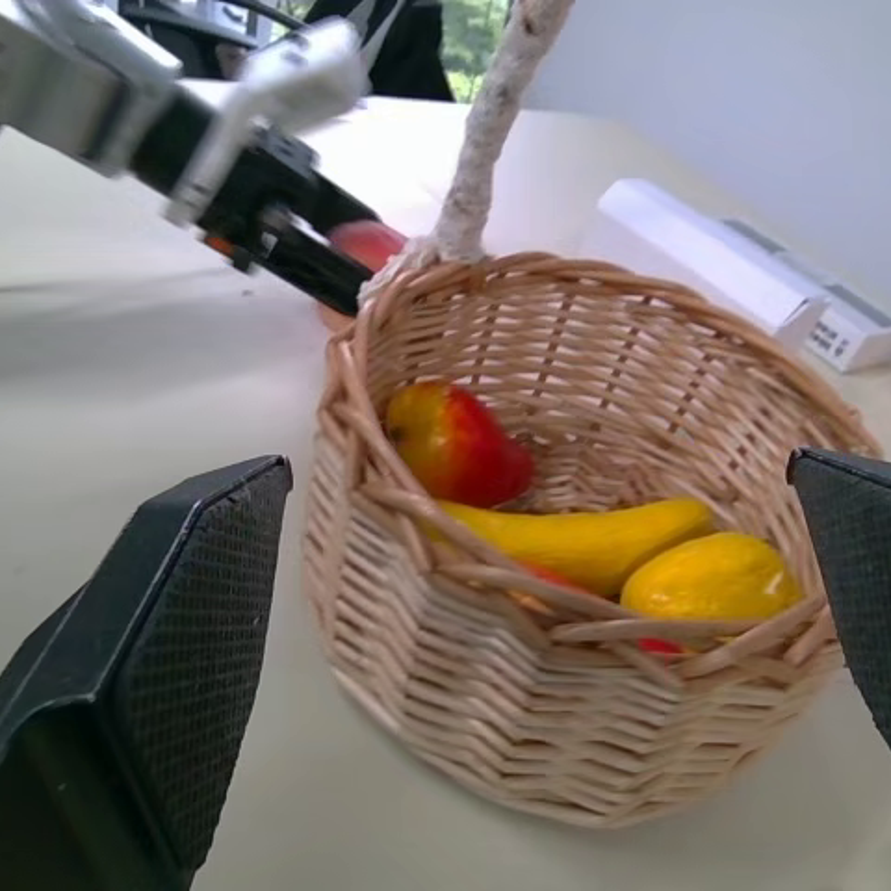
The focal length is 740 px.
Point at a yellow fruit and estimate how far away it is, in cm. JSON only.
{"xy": [728, 574], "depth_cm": 25.0}
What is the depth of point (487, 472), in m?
0.286
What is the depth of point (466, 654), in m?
0.185
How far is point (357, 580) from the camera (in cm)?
20.4
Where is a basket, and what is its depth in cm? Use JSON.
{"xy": [645, 394], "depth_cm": 32.6}
